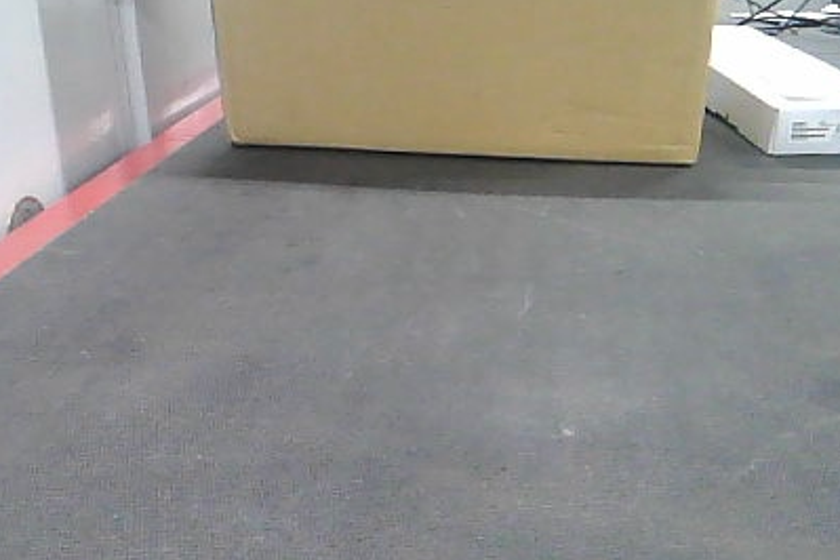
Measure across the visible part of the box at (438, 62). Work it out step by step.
True size ≈ 45.0 cm
Endpoints: (220, 62), (708, 62)
Apparent size = 708 − 220 = 488 px
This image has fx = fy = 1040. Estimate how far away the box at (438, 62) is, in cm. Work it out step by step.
Distance = focal length × true size ÷ apparent size = 1040 × 45.0 ÷ 488 = 95.9 cm
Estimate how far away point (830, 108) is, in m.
1.016
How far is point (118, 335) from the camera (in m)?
0.613
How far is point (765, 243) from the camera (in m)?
0.782
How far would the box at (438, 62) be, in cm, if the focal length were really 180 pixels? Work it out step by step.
Distance = focal length × true size ÷ apparent size = 180 × 45.0 ÷ 488 = 16.6 cm
